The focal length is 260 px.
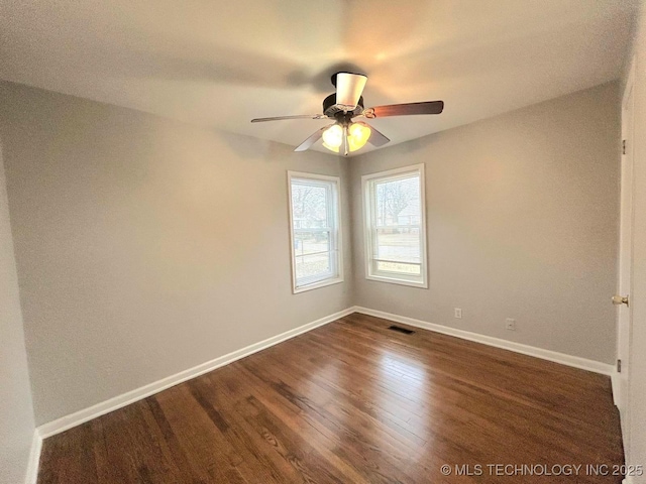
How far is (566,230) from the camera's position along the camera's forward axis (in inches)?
93.7

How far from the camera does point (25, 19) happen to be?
4.18 feet

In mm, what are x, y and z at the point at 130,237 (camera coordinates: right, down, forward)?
(-1612, -38, 2219)

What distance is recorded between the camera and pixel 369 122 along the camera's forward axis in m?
2.79

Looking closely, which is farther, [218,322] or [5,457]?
[218,322]

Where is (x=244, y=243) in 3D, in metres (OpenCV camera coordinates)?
(-0.87, 0.02, 2.95)

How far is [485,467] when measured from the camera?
1471 mm

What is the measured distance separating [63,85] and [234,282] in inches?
80.0

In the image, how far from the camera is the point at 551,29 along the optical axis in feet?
4.92

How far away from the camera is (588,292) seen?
2320 millimetres

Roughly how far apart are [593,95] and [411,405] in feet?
9.55

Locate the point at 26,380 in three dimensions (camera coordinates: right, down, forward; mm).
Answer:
(-1939, 908, 1732)

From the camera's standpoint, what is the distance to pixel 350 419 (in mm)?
1874

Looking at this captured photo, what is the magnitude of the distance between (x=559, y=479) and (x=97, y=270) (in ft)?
10.6

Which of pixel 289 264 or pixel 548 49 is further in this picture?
pixel 289 264

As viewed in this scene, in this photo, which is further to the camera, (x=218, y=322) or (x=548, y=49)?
(x=218, y=322)

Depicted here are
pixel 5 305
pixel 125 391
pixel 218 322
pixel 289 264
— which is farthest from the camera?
pixel 289 264

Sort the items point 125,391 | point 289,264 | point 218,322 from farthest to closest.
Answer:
point 289,264 > point 218,322 > point 125,391

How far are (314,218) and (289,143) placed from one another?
105 cm

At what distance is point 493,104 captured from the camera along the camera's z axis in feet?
8.01

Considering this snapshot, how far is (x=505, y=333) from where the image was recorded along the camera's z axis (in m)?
2.81

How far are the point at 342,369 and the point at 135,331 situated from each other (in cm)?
187

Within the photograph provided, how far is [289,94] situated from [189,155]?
1.15 meters
